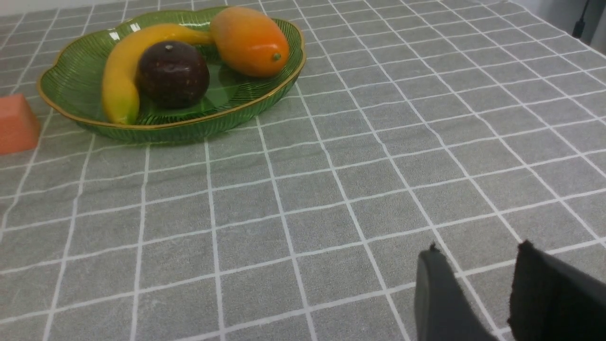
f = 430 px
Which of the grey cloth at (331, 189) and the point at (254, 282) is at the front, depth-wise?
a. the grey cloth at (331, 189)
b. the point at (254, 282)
b
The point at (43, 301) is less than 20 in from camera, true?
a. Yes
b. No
a
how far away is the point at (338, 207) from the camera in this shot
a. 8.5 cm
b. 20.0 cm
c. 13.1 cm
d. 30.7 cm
d
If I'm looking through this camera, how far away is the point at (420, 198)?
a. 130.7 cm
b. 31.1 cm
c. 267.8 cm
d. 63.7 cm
b
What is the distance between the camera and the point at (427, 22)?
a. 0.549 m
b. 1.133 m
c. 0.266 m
a
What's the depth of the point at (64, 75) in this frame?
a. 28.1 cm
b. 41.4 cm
b
